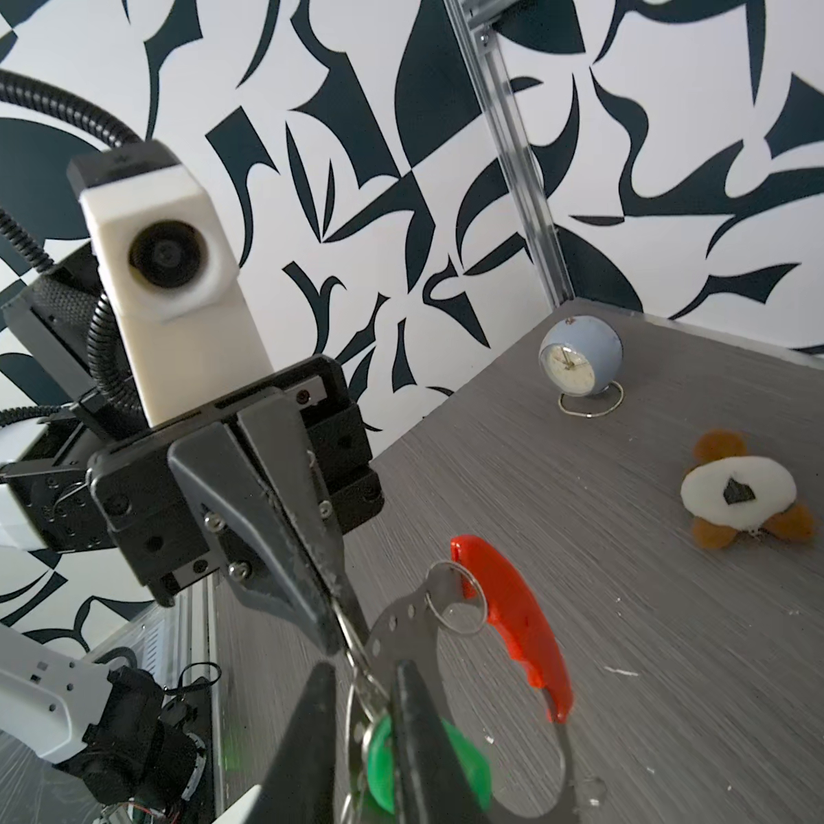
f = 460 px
By how much should the gripper move forward to bring its tips level with the brown-and-white plush? [centimeters] No need to be exact. Use a full sentence.
Along the tool axis, the brown-and-white plush sits beyond the tool tip by 24 cm.

How far to the left or right of where the gripper is pointing is the brown-and-white plush? [centimeters] No need to be exact. Use a full sentence.
The off-center distance of the brown-and-white plush from the gripper centerline is 30 cm to the right.

